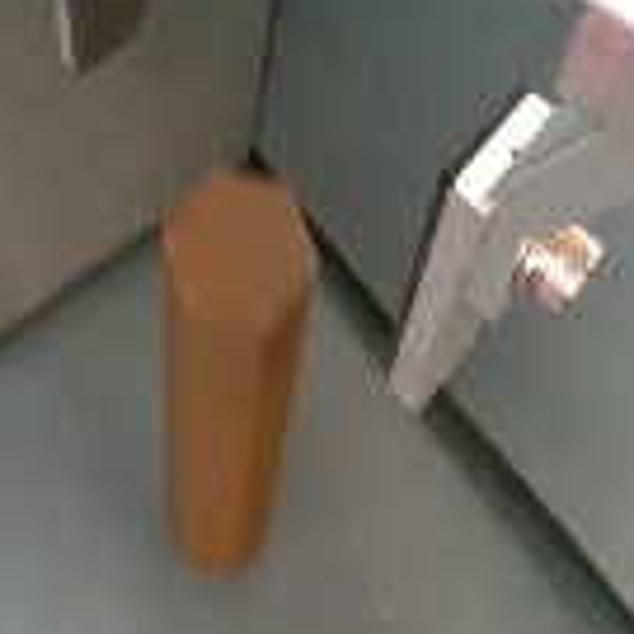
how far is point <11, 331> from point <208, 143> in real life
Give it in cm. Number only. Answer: 9.3
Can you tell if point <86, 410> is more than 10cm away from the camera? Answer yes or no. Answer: Yes
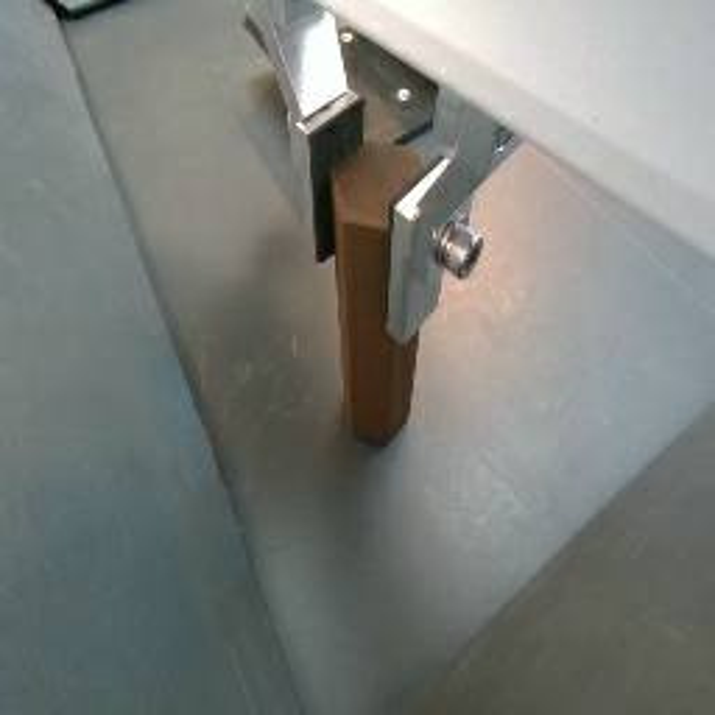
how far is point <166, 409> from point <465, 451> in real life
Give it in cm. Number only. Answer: 13.6
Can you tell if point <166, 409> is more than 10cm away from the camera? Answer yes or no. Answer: Yes
